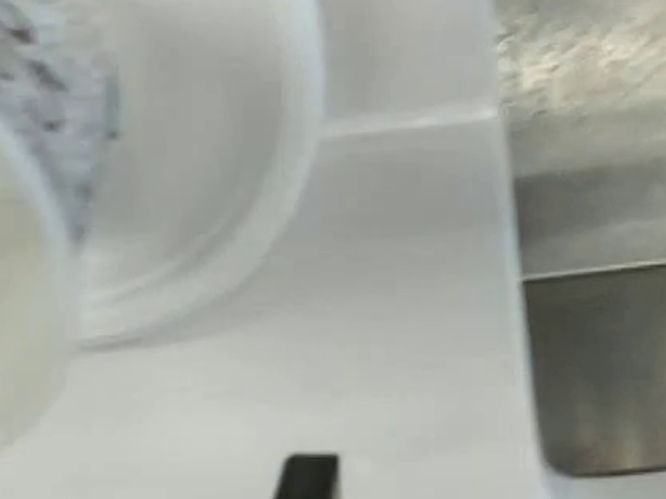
Operator: Is it the case that the point at (x=652, y=188) is closer to the camera than the point at (x=229, y=480)? Yes or no?
Robot: no
Operator: In the actual world, the point at (x=658, y=116) is how far from the point at (x=140, y=134)? I need it in inches.
Robot: ~9.6 in
Operator: How far away from the viewer does the point at (x=658, y=116) sit? I need it in inches.
Robot: ~18.2 in
Operator: At what distance from the camera does the point at (x=263, y=7) appear? I need it in inches.
Robot: ~11.0 in
Operator: Depth reading at the point at (x=189, y=307)? I need it in inches.
Robot: ~12.4 in
Operator: Depth estimate for the point at (x=267, y=161), please. I need it in inches.
Robot: ~11.7 in
